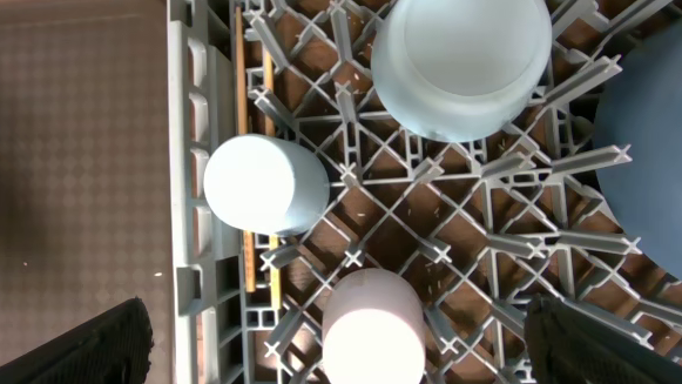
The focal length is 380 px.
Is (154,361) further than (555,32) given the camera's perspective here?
Yes

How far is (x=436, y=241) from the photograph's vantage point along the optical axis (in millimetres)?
284

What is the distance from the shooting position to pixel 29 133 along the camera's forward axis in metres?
0.353

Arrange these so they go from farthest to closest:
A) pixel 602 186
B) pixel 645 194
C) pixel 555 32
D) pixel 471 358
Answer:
1. pixel 471 358
2. pixel 555 32
3. pixel 602 186
4. pixel 645 194

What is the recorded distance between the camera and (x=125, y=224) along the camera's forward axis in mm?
339

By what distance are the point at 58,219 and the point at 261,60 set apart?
0.789ft

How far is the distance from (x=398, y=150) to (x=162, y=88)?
22.2cm

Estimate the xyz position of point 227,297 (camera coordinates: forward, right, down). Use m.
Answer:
(0.288, -0.087, 0.081)

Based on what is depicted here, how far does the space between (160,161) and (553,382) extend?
1.111 feet

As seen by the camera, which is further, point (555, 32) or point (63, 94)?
point (63, 94)

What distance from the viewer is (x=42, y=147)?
0.351 meters

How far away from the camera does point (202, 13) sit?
0.276 metres

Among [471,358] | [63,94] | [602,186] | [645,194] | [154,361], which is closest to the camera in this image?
[645,194]

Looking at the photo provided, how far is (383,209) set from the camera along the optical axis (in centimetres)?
31.6

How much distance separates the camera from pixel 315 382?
310 mm

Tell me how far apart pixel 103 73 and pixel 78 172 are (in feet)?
0.315

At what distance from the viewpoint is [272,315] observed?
0.316 m

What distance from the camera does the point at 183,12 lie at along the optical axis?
25.6 centimetres

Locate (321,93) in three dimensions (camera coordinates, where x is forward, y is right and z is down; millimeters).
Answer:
(316, -17, -82)

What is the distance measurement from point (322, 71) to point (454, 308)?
0.741 feet

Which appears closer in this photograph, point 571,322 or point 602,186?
point 571,322

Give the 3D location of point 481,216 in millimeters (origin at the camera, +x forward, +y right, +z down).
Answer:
(304, 111, 19)

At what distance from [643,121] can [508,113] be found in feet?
0.249
